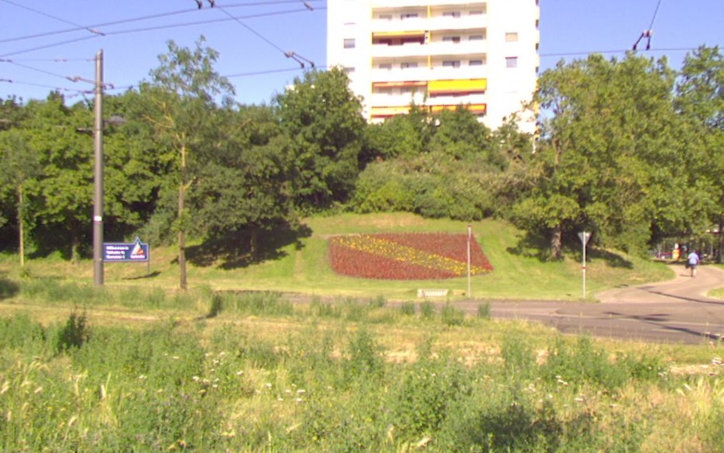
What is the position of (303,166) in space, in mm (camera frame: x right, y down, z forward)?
(-3628, -3664, 51919)

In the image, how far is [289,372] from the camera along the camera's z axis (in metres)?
8.85

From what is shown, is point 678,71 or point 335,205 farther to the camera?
point 678,71

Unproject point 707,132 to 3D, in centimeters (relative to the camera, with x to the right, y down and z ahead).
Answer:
(3105, -814, 7353)

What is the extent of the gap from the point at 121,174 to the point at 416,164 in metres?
19.8

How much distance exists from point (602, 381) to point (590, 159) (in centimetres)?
3940

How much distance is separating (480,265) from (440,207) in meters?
8.19

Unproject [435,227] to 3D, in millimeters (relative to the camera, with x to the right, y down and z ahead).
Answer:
(4696, 90, 52495)

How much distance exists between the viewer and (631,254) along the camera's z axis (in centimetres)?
5916

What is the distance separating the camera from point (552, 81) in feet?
151

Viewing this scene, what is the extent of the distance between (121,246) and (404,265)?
15.7 metres

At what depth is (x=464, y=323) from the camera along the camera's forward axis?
17.6m

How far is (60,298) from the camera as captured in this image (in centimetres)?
2317

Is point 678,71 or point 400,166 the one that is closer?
point 400,166

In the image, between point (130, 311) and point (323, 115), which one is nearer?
point (130, 311)

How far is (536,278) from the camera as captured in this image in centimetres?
4448

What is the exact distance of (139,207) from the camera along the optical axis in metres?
62.9

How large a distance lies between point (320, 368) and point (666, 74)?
2847 inches

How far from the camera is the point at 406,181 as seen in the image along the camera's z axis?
54.7 metres

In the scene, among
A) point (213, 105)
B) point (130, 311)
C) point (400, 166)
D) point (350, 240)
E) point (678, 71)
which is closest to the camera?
point (130, 311)

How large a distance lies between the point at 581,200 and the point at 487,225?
6.30 m

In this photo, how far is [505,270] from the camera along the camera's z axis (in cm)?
4542

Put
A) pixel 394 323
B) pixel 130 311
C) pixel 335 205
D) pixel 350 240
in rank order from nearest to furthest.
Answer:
pixel 394 323
pixel 130 311
pixel 350 240
pixel 335 205
